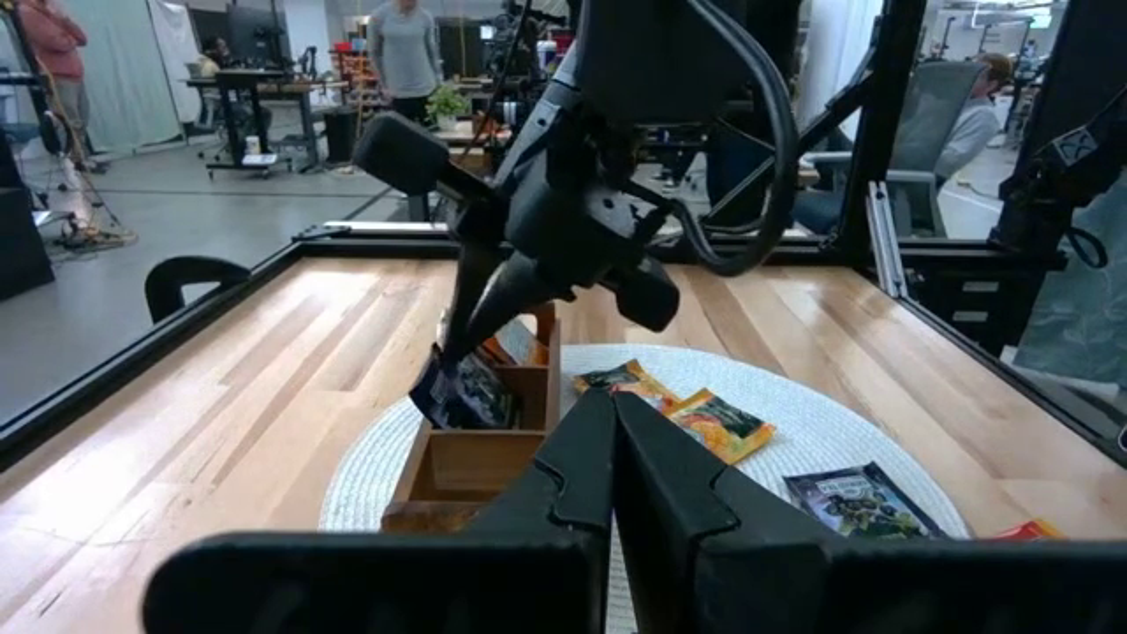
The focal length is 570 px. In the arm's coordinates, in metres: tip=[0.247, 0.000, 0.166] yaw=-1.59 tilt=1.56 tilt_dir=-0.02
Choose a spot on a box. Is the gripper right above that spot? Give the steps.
Box: pixel (464, 467)
Going straight down, the gripper lands: below the picture
Error right in the picture ~ -0.067 m
Error up in the picture ~ 0.172 m
Picture right, in the arm's axes = (cos(yaw), sin(yaw)) = (cos(-1.59), sin(-1.59)) = (-0.019, -1.000)
Picture up, in the arm's axes = (-sin(yaw), cos(yaw)) = (1.000, -0.019)
Move = error right * picture right + error up * picture up = -0.067 * (-0.019, -1.000) + 0.172 * (1.000, -0.019) = (0.173, 0.064) m
New position = tip + move = (0.247, 0.000) + (0.173, 0.064) = (0.420, 0.064) m
Distance to move = sqrt(0.173**2 + 0.064**2) = 0.184 m
Lined up (within 0.02 m)? 0.184 >= 0.02, so no
